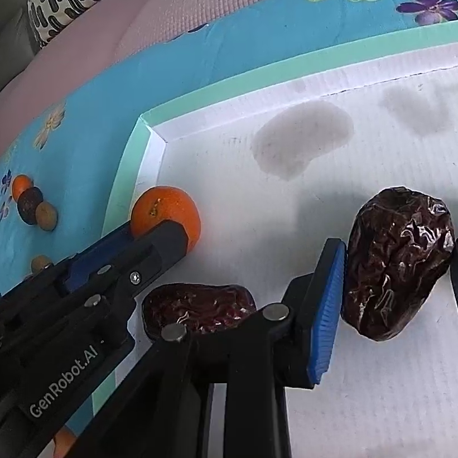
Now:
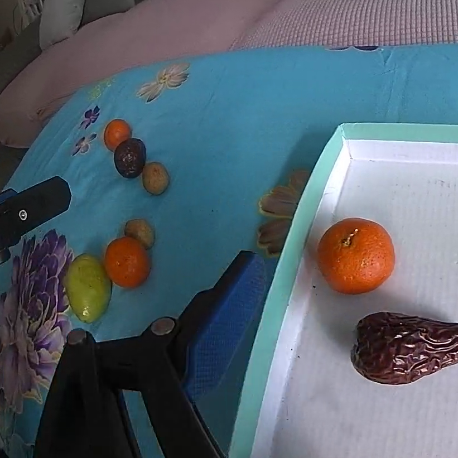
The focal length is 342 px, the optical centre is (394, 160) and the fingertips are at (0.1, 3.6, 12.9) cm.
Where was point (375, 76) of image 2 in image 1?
[196, 54]
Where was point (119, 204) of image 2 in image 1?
[30, 250]
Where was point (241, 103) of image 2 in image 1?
[100, 122]
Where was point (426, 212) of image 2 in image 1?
[219, 174]
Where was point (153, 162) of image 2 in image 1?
[41, 203]
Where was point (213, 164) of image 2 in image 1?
[84, 187]
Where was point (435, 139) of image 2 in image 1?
[221, 98]
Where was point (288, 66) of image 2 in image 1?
[132, 72]
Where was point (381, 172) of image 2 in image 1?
[188, 146]
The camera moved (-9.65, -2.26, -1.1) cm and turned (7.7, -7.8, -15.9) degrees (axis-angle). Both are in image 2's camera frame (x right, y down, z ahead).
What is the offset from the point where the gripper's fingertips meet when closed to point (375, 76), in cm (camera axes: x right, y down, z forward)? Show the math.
Match in image 1: (196, 54)
Lens distortion: too large to triangulate
Depth ≈ 30.5 cm
Right of the camera ≈ -1.8 cm
Down from the camera ≈ -7.6 cm
From the fingertips = (right, down, depth) - fingertips = (-1.8, -7.6, 30.5) - (0.1, 3.6, 12.9) = (-1.9, -11.2, 17.6) cm
If I closed now, would that point be between the fingertips? no
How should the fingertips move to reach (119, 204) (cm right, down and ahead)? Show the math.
Match in image 1: (30, 250)
Lens distortion: too large to triangulate
Depth ≈ 22.9 cm
Right of the camera ≈ -24.5 cm
Down from the camera ≈ 3.9 cm
From the fingertips = (right, down, depth) - fingertips = (-24.5, 3.9, 22.9) - (0.1, 3.6, 12.9) = (-24.6, 0.3, 10.0) cm
If I closed now, would that point be between the fingertips? no
